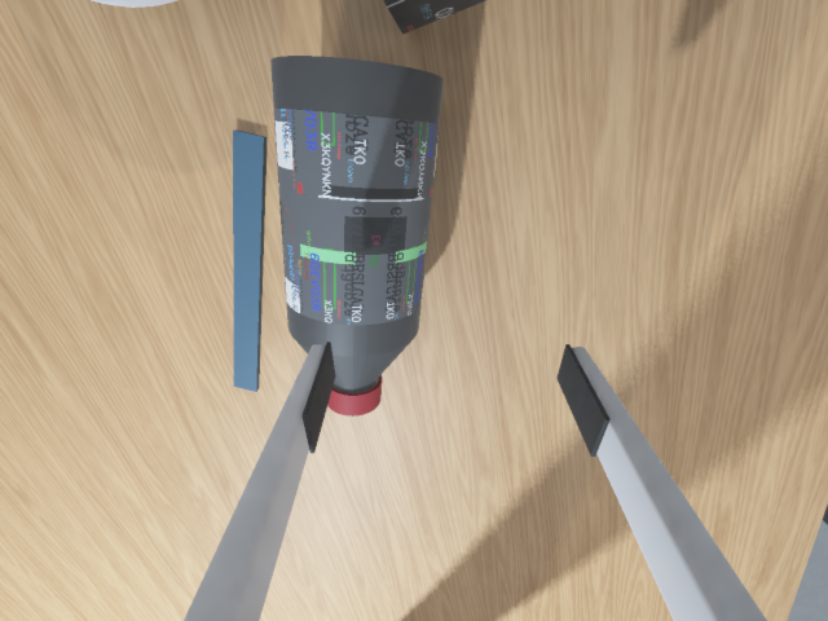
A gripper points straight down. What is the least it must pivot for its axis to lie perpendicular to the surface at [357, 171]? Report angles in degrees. 14°.
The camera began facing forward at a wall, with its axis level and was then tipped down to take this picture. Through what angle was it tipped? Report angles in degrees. 64°.
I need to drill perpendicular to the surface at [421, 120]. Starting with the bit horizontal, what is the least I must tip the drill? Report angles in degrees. 33°.
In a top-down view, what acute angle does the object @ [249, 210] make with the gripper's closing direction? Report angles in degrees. 79°.
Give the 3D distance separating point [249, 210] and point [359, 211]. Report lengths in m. 0.095 meters.
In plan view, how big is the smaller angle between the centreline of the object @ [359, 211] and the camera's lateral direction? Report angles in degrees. 85°.
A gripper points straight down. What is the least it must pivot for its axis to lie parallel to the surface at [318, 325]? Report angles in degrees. 76°.
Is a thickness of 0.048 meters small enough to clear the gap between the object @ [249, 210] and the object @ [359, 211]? No.
